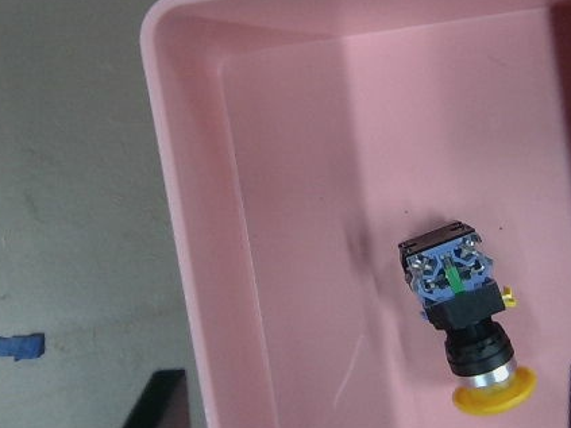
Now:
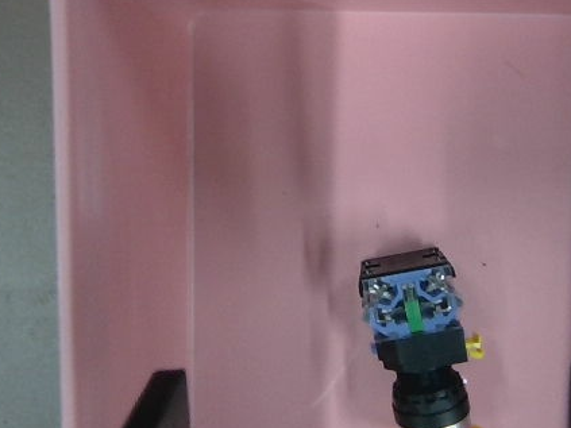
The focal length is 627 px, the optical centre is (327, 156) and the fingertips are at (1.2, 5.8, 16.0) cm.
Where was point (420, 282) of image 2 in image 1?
[454, 251]
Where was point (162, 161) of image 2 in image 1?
[222, 188]
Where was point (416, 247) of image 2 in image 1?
[442, 224]
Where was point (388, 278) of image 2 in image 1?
[426, 252]
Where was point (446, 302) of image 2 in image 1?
[478, 263]
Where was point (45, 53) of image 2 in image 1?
[93, 113]
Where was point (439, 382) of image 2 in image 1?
[484, 332]
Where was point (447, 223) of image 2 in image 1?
[463, 199]
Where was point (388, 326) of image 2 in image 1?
[434, 292]
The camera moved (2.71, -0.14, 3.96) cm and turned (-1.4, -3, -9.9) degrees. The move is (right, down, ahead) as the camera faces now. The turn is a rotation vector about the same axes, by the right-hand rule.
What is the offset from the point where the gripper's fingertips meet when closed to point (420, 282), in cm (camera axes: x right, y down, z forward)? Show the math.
In image 1: (454, 251)
Lens distortion: small
With the camera's turn undone = (454, 251) rotated by (1.4, 3, 9.9) degrees = (471, 260)
Parallax in x = 471 - 420 = 51 px
Pixels from centre = 471 - 327 = 144 px
Depth = (focal length * move right - pixels from centre * move ahead) / parallax = (627 * 2.71 - 144 * 3.96) / 51 = (1699.17 - 570.24) / 51 = 1128.93 / 51 = 22.1 cm
Right of the camera = (x - centre x) * depth / focal length = (420 - 327) * 22.1 / 627 = 3.3 cm
Down from the camera = (y - centre y) * depth / focal length = (282 - 156) * 22.1 / 627 = 4.4 cm
From the fingertips = (right, down, depth) - fingertips = (3.3, 4.4, 22.1) - (1.2, 5.8, 16.0) = (2.1, -1.4, 6.1) cm
If I closed now, would that point be between the fingertips? no
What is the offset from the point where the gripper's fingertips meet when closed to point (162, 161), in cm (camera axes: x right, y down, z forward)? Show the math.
In image 1: (222, 188)
Lens distortion: small
With the camera's turn undone = (222, 188) rotated by (1.4, 3, 9.9) degrees = (253, 157)
Parallax in x = 253 - 162 = 91 px
Pixels from centre = 253 - 327 = -74 px
Depth = (focal length * move right - pixels from centre * move ahead) / parallax = (627 * 2.71 - (-74) * 3.96) / 91 = (1699.17 - (-293.04)) / 91 = 1992.21 / 91 = 21.9 cm
Right of the camera = (x - centre x) * depth / focal length = (162 - 327) * 21.9 / 627 = -5.8 cm
Down from the camera = (y - centre y) * depth / focal length = (161 - 156) * 21.9 / 627 = 0.2 cm
From the fingertips = (right, down, depth) - fingertips = (-5.8, 0.2, 21.9) - (1.2, 5.8, 16.0) = (-7.0, -5.6, 5.9) cm
If I closed now, would that point be between the fingertips? no
